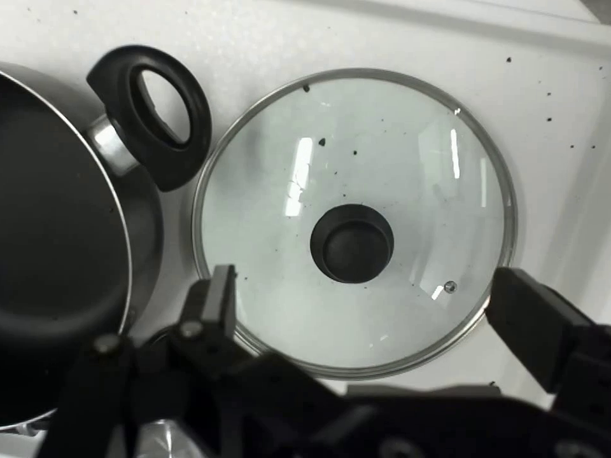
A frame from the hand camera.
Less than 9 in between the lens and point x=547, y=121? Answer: No.
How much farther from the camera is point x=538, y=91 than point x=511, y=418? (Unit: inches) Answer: 10.3 in.
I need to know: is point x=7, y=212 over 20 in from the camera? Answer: No.
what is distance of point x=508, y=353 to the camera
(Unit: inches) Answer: 15.8 in.
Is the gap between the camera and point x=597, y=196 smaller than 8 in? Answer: No.
